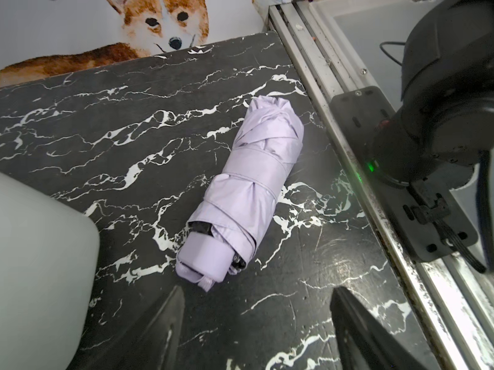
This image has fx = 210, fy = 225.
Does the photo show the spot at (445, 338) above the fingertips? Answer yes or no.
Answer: No.
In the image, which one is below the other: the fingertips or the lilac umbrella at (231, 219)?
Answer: The fingertips.
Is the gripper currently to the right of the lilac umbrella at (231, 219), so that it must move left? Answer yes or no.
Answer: Yes.
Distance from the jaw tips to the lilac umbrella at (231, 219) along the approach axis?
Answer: 6.3 centimeters.
